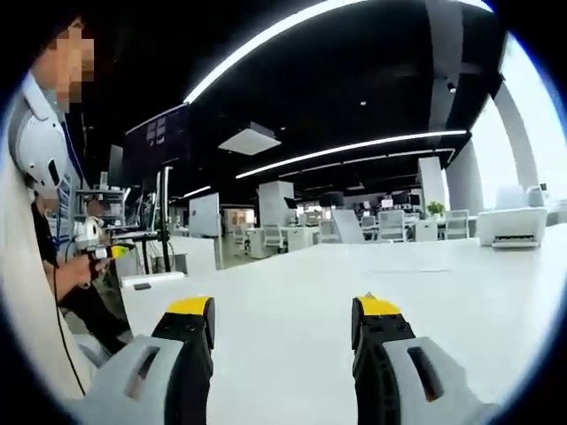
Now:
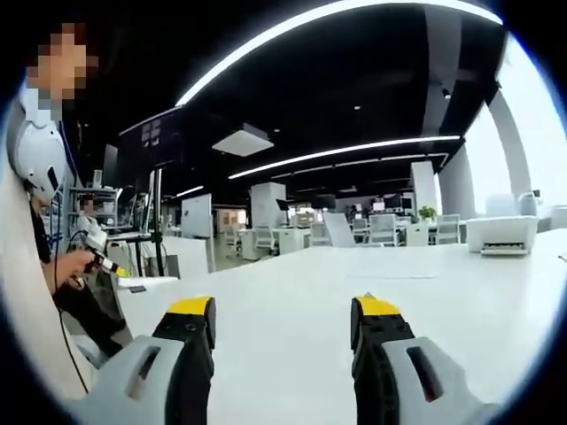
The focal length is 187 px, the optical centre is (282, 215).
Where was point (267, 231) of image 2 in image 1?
[276, 230]
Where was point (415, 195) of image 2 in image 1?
[422, 191]
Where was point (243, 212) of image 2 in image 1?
[251, 211]
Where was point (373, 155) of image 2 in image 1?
[380, 151]
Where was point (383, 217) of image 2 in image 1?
[391, 214]
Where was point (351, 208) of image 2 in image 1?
[359, 206]
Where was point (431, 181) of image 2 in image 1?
[439, 176]
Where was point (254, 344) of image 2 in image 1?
[265, 344]
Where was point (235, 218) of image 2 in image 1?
[243, 217]
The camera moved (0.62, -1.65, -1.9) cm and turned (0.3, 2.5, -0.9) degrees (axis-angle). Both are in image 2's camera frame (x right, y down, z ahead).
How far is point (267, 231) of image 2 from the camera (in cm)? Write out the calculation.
Same point in image 1: (276, 230)
Lens distortion: small
With the camera's turn undone = (276, 230) rotated by (-0.3, -2.5, 0.9) degrees = (268, 231)
Disparity in x = 268 - 267 = 1 px, too small to triangulate
Depth ≈ 411.2 cm
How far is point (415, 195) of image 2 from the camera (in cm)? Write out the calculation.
Same point in image 1: (422, 191)
Lens distortion: too large to triangulate
Depth ≈ 453.0 cm
